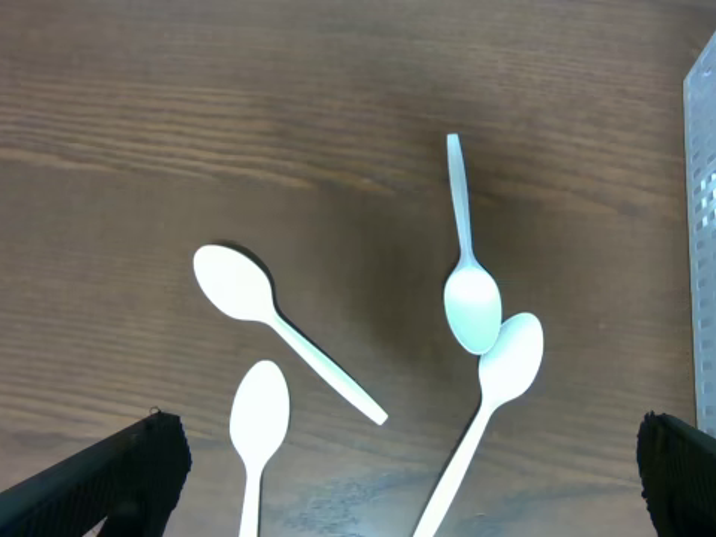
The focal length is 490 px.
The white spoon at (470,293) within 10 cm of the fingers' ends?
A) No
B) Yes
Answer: A
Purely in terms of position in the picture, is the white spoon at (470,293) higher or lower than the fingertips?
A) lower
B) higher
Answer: B
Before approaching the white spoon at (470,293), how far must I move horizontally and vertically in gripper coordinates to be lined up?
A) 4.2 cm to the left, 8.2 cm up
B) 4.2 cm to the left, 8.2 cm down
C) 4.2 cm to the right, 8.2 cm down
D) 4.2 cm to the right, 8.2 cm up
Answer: C
